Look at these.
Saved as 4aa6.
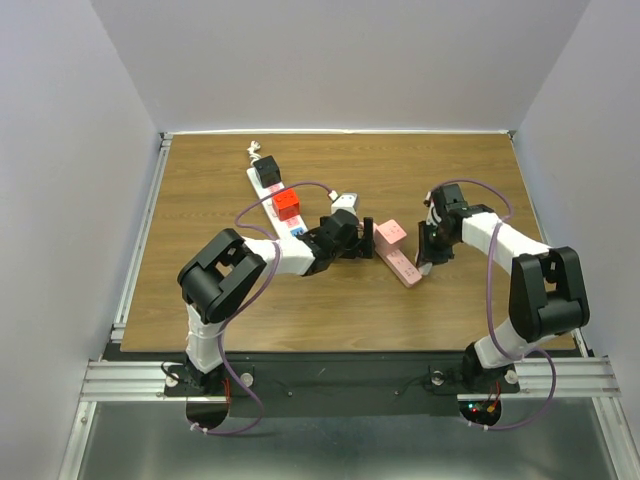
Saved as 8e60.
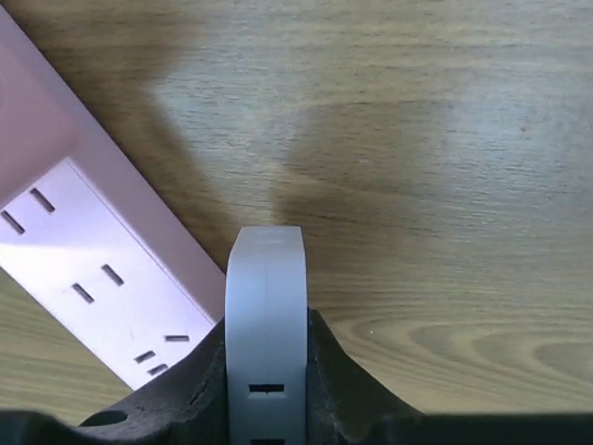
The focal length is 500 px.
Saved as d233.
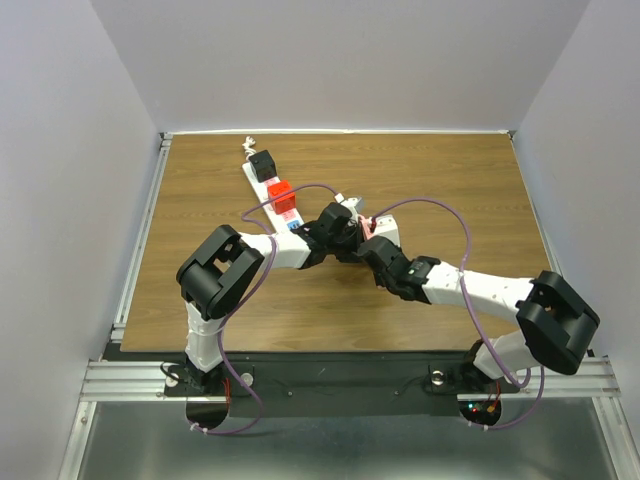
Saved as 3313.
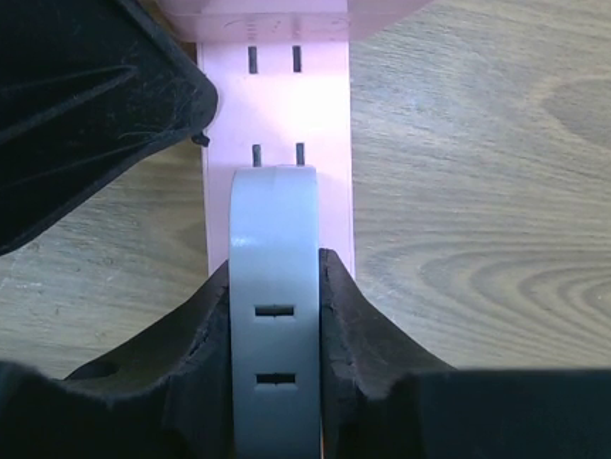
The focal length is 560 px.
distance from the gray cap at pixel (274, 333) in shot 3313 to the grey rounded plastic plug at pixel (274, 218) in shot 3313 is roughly 0.8 inches
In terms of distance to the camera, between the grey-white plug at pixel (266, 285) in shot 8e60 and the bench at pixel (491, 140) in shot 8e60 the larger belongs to the bench.
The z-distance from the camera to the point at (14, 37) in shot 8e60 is 5.2 inches.
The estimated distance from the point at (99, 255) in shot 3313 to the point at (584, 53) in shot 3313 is 6.9 inches.
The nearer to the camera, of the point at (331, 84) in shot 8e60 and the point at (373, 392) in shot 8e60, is the point at (373, 392) in shot 8e60.
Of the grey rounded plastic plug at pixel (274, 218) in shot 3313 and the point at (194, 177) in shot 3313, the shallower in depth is the grey rounded plastic plug at pixel (274, 218) in shot 3313.
